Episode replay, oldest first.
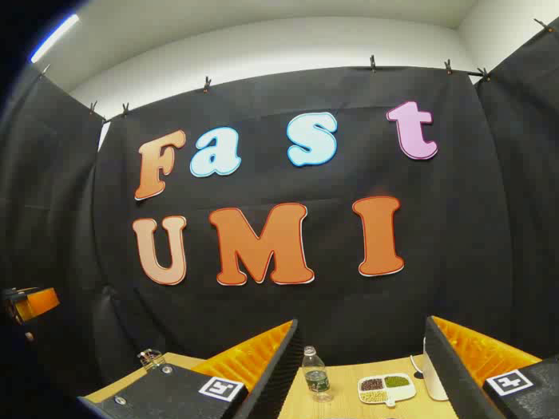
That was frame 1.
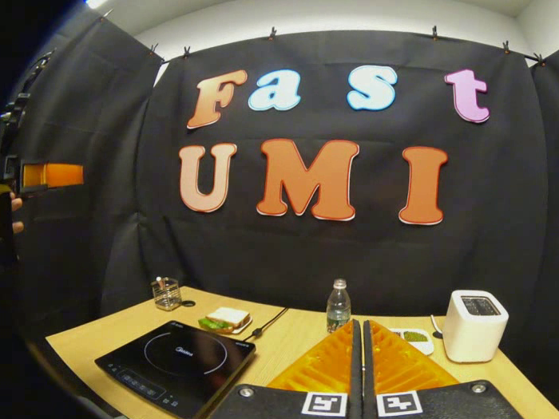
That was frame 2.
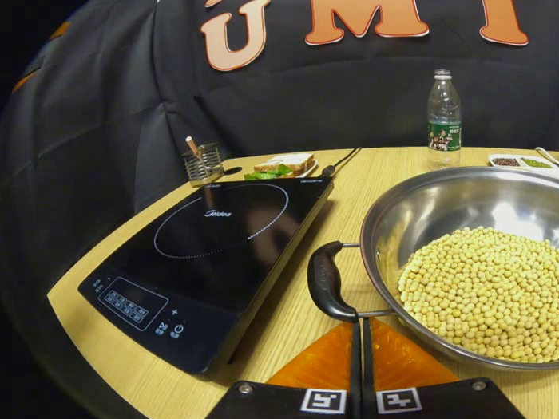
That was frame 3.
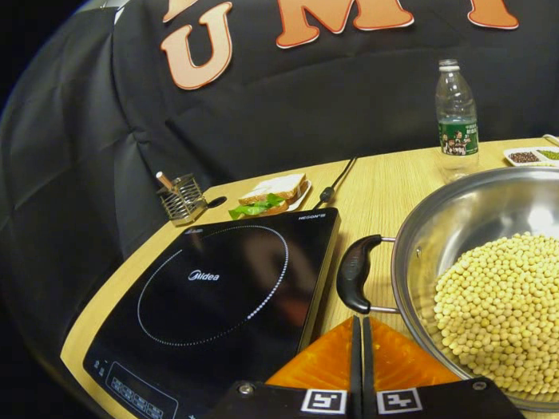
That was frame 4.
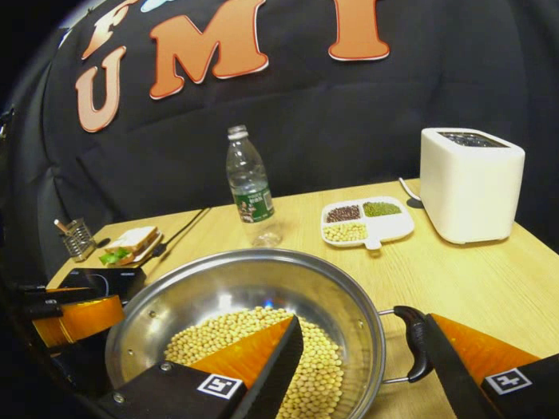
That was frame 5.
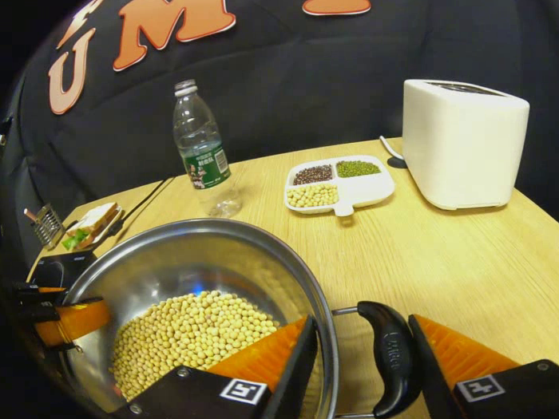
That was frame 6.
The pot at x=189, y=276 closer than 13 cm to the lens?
Nope

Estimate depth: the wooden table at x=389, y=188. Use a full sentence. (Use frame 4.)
The camera is separated from the wooden table at x=389, y=188 by 41.2 cm.

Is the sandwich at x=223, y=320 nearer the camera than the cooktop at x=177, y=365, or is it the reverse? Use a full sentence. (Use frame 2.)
From the camera's viewpoint, the closer of the sandwich at x=223, y=320 and the cooktop at x=177, y=365 is the cooktop.

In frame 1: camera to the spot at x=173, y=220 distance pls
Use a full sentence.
The spot at x=173, y=220 appears at a camera distance of 93.9 cm.

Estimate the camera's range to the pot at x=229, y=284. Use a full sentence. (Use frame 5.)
From where the picture was taken, the pot at x=229, y=284 is about 29.2 cm away.

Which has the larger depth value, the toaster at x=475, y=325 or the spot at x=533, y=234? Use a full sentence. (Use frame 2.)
Between the toaster at x=475, y=325 and the spot at x=533, y=234, the one lying at greater depth is the spot at x=533, y=234.

